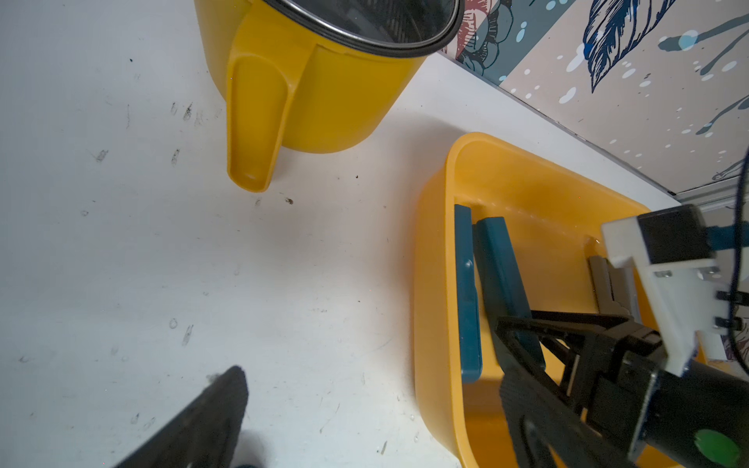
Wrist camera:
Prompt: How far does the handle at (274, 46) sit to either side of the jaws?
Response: 4.2 centimeters left

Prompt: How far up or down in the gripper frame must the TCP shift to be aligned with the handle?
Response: 10.3 centimeters up

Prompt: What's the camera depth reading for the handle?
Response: 11.3 centimeters

